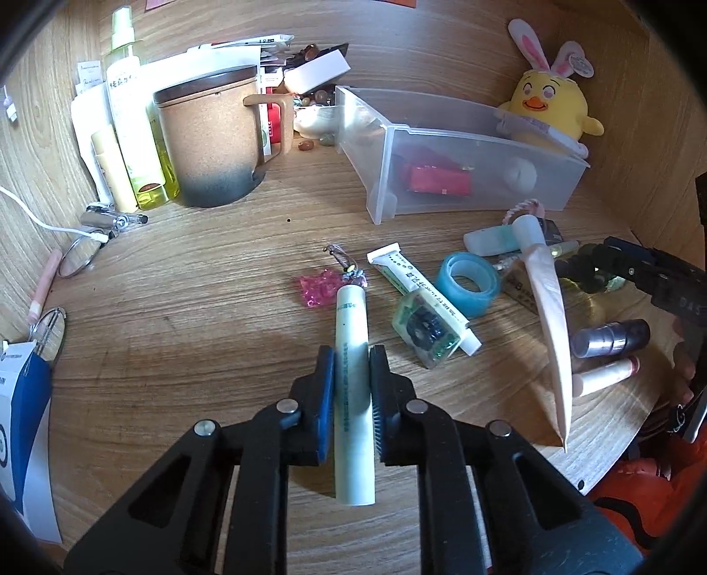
the spot at x=401, y=176 vs the spot at x=427, y=208 farther	spot at x=427, y=208
the blue tape roll distance from lens (centimeters)	16.8
measured depth of the mug (centimeters)	16.2
nearer item, the pale green tube located at x=352, y=389 vs the spot at x=345, y=132	pale green tube located at x=352, y=389
pixel of the white tube	x=412, y=275
